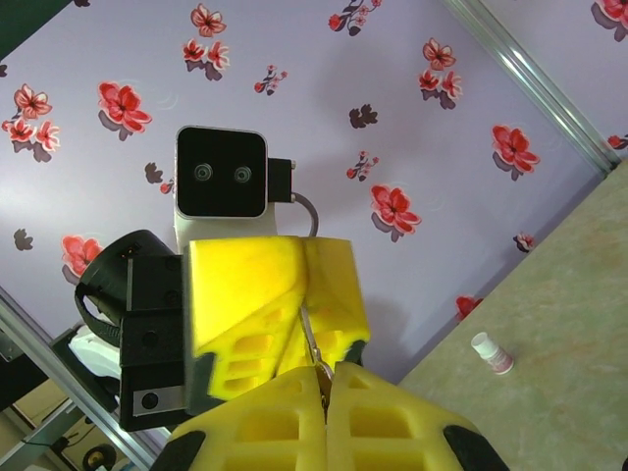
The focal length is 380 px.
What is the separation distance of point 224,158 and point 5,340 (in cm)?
81.7

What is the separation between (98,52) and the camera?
722mm

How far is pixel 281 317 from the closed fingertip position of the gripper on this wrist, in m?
0.020

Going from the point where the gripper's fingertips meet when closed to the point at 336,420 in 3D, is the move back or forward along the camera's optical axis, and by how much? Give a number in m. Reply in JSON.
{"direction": "back", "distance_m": 0.027}

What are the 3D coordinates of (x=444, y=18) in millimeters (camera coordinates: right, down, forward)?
(259, -441, 766)

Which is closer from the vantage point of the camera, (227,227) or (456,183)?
(227,227)

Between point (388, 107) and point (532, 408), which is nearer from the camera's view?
point (532, 408)

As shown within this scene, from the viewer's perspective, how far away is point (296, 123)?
2.448 ft

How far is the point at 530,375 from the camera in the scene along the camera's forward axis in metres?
0.451

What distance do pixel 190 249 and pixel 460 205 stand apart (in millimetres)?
732

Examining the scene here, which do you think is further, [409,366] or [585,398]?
[409,366]

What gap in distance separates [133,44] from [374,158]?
513 millimetres

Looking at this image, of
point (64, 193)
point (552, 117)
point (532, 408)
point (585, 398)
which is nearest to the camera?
point (585, 398)

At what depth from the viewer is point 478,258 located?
2.500ft

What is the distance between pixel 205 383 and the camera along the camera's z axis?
10.9cm

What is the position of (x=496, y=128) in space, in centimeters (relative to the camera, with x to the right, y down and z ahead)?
(36.3, -21.9, 76.9)

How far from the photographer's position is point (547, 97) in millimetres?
754

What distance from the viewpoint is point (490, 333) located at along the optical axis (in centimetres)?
58.2

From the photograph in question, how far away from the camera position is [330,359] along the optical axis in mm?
118

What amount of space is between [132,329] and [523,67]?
0.856m

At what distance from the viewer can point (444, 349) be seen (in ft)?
2.117

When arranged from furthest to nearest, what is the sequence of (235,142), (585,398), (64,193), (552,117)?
(552,117) > (64,193) > (585,398) > (235,142)

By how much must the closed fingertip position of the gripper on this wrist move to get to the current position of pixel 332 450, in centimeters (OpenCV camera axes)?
(0.1, -0.4, -3.5)

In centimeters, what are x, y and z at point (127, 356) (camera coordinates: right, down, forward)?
(-7.2, 4.6, 14.3)

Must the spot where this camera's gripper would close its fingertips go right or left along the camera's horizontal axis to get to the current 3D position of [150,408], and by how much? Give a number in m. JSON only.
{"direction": "left", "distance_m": 0.065}

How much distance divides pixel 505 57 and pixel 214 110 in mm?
587

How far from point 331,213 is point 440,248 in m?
0.228
